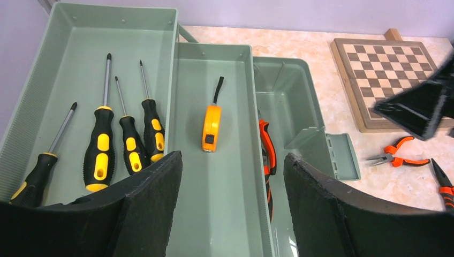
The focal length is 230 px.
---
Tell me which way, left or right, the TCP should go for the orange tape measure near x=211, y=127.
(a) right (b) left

(b)

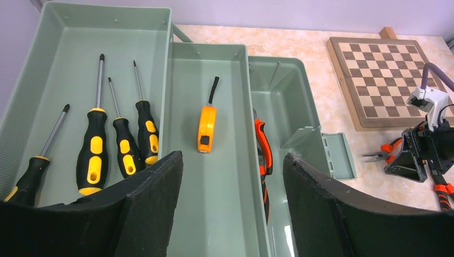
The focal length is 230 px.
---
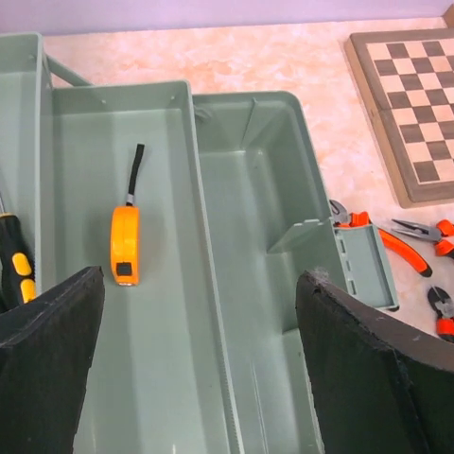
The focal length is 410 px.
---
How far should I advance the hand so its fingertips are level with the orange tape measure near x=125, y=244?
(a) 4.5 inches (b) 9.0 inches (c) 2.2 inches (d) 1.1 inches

(a)

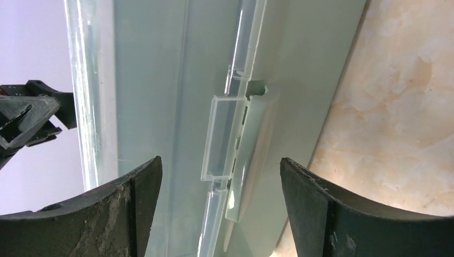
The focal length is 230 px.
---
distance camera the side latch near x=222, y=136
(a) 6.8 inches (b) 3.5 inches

(a)

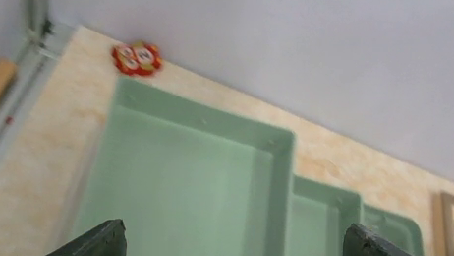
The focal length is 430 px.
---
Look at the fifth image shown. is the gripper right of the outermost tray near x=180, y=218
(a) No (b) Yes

(b)

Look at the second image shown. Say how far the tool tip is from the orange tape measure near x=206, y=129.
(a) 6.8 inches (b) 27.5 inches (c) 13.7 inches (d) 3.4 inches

(a)

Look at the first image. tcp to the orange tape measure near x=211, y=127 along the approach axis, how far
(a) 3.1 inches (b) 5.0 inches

(b)

